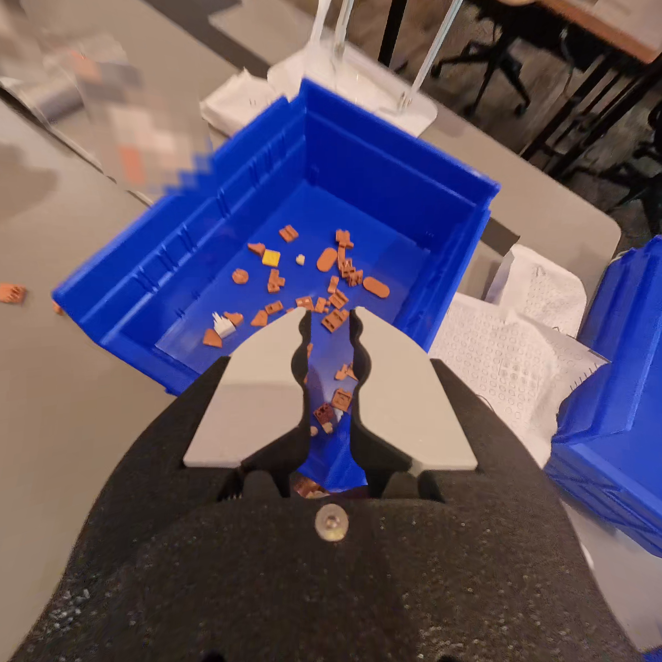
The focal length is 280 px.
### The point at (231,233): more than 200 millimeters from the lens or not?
yes

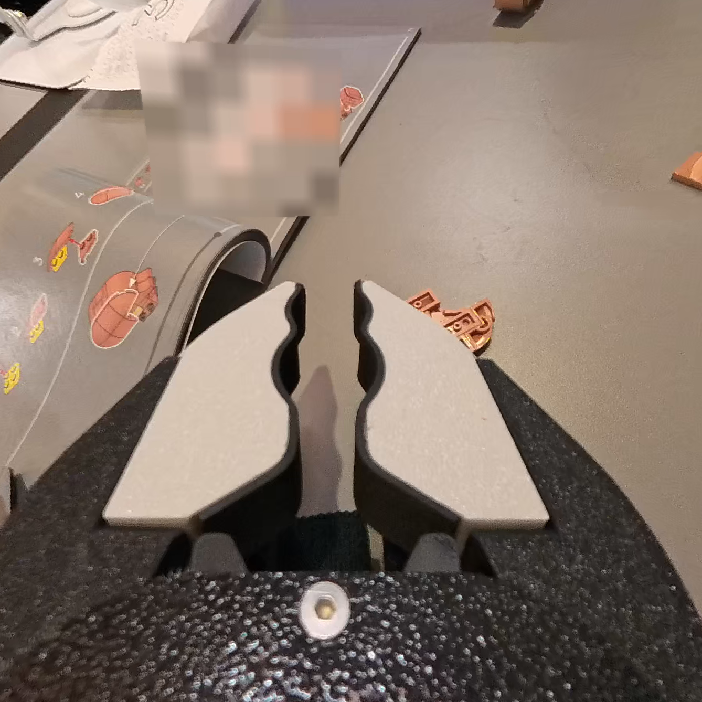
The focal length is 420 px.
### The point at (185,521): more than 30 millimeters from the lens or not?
yes

